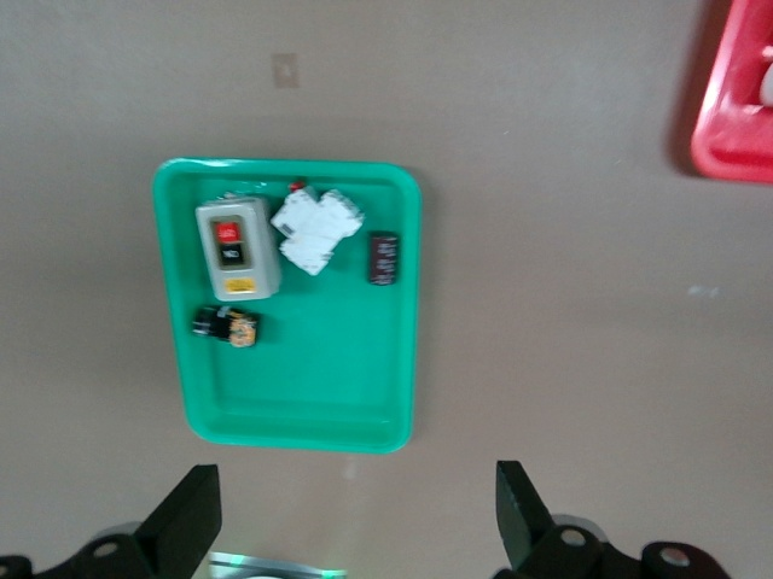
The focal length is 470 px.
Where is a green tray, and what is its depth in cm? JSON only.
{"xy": [323, 382], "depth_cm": 55.5}
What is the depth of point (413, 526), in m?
0.630
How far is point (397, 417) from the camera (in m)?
0.542
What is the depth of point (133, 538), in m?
0.107
